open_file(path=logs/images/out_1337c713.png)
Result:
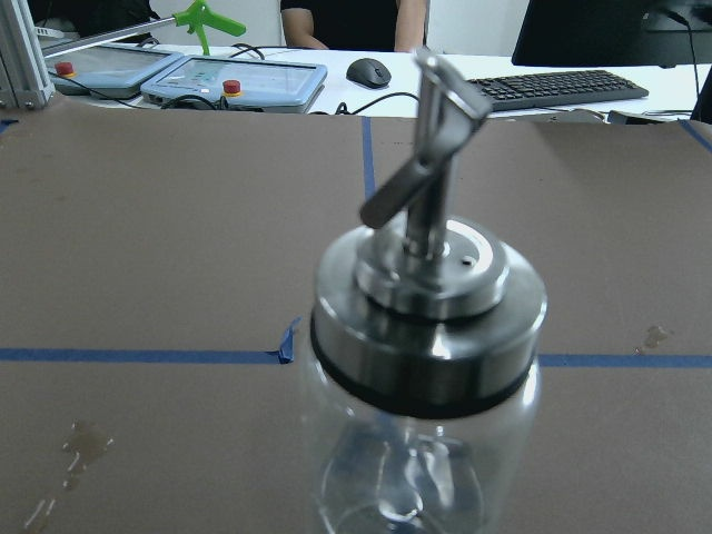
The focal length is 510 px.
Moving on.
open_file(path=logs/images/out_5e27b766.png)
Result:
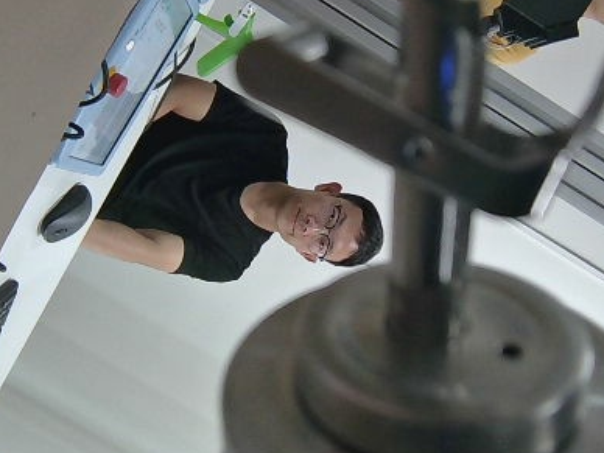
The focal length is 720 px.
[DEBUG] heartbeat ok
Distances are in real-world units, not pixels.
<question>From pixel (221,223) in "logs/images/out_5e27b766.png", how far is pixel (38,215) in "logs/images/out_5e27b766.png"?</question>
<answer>The straight-line distance between pixel (221,223) in "logs/images/out_5e27b766.png" and pixel (38,215) in "logs/images/out_5e27b766.png" is 28.0 inches.</answer>
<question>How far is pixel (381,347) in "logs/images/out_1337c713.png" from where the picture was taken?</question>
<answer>Measured from the camera, pixel (381,347) in "logs/images/out_1337c713.png" is 5.9 inches away.</answer>
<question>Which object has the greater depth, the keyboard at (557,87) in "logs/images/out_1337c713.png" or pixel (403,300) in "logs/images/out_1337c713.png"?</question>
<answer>Of the keyboard at (557,87) in "logs/images/out_1337c713.png" and pixel (403,300) in "logs/images/out_1337c713.png", the camera is farther from the keyboard at (557,87) in "logs/images/out_1337c713.png".</answer>
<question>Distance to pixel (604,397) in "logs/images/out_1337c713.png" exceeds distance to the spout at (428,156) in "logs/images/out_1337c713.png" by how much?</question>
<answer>Relative to the camera, pixel (604,397) in "logs/images/out_1337c713.png" is deeper than the spout at (428,156) in "logs/images/out_1337c713.png" by 6.7 inches.</answer>
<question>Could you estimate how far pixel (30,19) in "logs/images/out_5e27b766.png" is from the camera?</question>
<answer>The distance between the lens and pixel (30,19) in "logs/images/out_5e27b766.png" is 18.0 inches.</answer>
